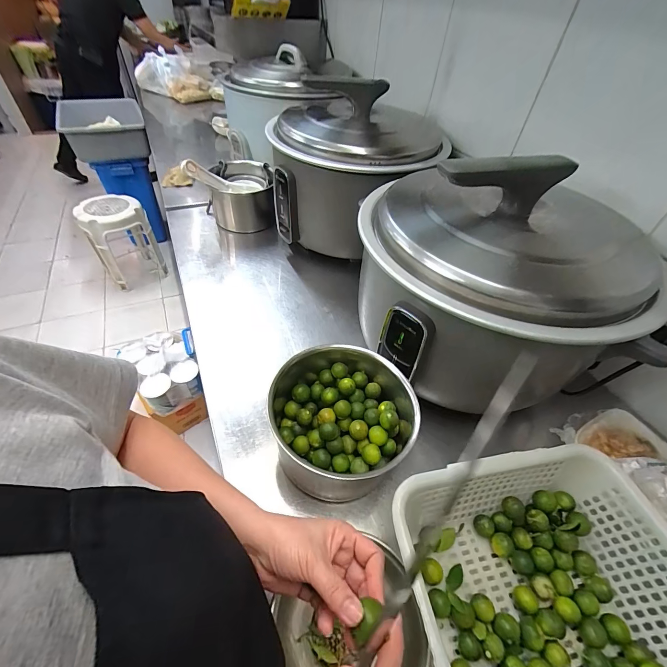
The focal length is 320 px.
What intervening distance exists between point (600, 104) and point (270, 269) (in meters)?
0.737

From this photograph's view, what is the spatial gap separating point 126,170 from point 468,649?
7.119ft

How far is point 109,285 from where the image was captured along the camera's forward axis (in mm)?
1864

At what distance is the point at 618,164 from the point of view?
2.153 ft

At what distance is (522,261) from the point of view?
1.216ft

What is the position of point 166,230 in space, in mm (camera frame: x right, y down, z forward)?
(-1071, -659, 2052)

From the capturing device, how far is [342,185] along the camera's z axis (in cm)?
66.9

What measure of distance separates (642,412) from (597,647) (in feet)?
1.261

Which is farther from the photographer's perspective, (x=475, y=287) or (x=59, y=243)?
(x=59, y=243)

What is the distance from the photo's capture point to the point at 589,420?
0.513 m

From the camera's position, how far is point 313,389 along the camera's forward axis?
0.495m

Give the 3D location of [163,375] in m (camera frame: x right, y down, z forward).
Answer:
(-0.595, 0.147, 1.120)

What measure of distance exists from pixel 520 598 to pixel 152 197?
2.287 m

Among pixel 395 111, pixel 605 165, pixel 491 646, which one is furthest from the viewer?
pixel 395 111

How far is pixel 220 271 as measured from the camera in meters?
0.766

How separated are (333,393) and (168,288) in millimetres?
1746

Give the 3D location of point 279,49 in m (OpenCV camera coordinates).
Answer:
(-0.154, -0.814, 0.916)

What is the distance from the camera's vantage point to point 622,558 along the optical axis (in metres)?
0.381

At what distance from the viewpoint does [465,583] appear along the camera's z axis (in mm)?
390

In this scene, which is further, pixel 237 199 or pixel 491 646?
pixel 237 199

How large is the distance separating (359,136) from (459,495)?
25.81 inches

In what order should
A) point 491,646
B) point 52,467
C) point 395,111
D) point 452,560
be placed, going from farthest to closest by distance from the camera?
point 395,111 > point 452,560 > point 491,646 > point 52,467

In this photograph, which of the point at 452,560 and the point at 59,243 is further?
the point at 59,243
